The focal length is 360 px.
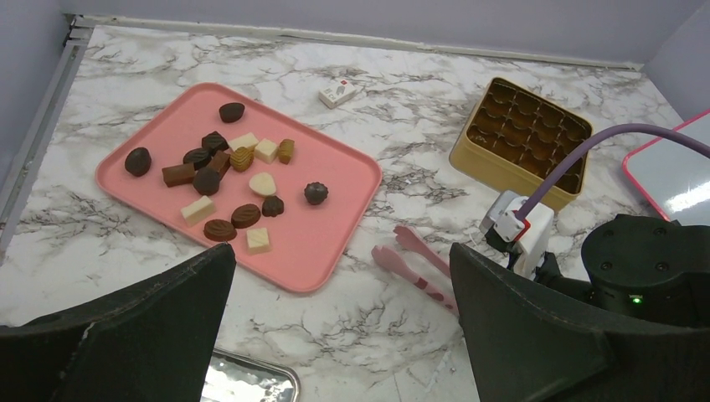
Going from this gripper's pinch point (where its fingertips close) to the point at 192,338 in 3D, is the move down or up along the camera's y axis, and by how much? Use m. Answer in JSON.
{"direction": "down", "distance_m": 0.022}

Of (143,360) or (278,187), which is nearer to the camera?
(143,360)

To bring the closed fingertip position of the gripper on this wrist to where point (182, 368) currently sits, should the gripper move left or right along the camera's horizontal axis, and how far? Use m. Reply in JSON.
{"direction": "left", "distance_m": 0.043}

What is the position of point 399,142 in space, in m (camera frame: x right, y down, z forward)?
(0.063, -0.096, 0.558)

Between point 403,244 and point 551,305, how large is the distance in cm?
38.1

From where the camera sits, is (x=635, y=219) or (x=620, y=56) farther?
(x=620, y=56)

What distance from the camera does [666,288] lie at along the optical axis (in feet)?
0.68

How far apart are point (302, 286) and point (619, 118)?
70.1 cm

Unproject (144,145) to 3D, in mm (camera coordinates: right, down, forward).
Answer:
(-278, -78, 466)

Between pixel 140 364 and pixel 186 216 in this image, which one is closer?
pixel 140 364

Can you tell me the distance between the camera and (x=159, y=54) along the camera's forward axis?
1.835ft

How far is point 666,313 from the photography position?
8.53 inches

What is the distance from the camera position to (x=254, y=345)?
369 mm

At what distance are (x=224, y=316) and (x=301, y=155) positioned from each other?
0.763ft

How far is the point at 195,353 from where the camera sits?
11.2 centimetres

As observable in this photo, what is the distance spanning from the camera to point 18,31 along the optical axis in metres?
0.48

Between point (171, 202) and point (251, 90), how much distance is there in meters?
0.22

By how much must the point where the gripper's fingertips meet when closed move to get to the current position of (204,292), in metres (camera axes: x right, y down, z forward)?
(-0.043, 0.010, -0.031)

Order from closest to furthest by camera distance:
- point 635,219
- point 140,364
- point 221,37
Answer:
point 140,364 → point 635,219 → point 221,37

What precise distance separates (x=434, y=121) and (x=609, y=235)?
0.40 m

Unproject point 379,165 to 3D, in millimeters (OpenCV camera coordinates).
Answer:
(30, -56, 508)

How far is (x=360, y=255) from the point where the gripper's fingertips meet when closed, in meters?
0.30

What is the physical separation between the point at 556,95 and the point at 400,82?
324 mm

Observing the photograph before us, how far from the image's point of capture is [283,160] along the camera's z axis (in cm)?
48.7

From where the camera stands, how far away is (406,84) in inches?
25.04

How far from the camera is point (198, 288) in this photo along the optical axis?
114mm

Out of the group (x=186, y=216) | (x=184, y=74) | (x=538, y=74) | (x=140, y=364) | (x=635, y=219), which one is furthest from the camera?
(x=538, y=74)
